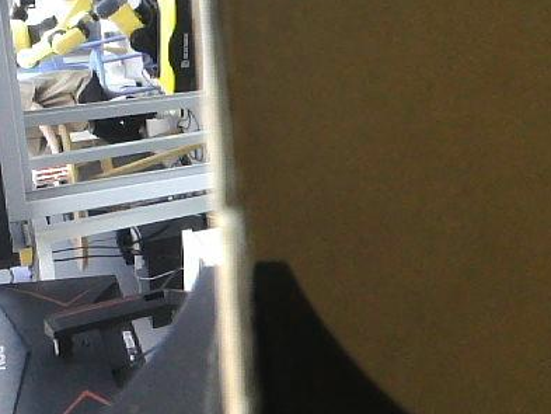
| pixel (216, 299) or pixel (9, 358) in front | pixel (216, 299) |
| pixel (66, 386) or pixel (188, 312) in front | pixel (188, 312) |
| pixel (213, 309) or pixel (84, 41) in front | pixel (213, 309) |
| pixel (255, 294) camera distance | 10.5 cm |
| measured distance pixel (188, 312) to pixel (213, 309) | 0.4 cm |
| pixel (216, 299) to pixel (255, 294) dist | 0.6 cm |
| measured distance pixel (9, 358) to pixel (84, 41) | 154.5 cm |
